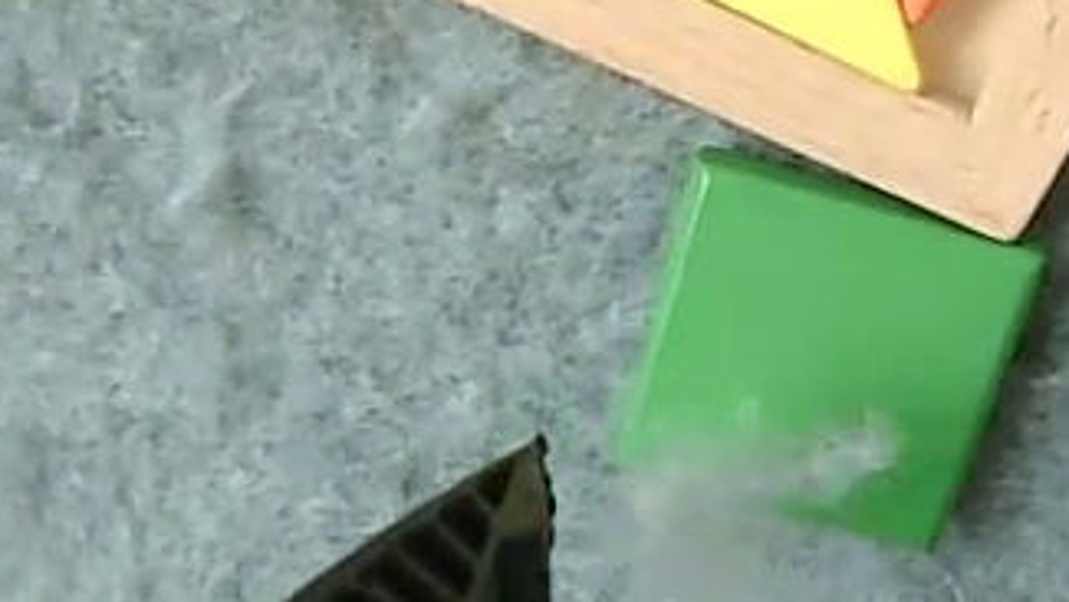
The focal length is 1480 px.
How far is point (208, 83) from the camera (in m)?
0.16
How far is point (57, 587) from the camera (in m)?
0.18
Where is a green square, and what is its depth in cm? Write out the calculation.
Pixel: (827, 347)
Edges: (655, 297), (993, 406)
Apparent size = sqrt((993 - 655)**2 + (406 - 297)**2) = 355 px
Actual size ~ 3.5 cm
Depth = focal length * actual size / apparent size = 1480 * 3.5 / 355 = 14.6 cm
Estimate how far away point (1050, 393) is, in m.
0.15
